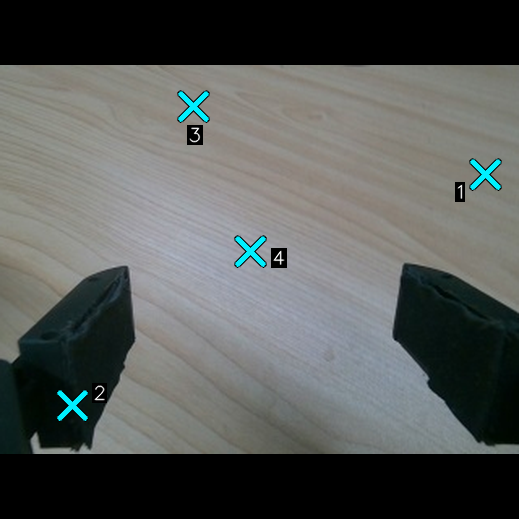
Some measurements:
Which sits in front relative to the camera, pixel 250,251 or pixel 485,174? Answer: pixel 250,251
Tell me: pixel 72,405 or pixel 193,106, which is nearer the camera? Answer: pixel 72,405
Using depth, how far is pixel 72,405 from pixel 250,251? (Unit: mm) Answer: 127 mm
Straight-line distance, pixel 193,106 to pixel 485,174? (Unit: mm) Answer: 193 mm
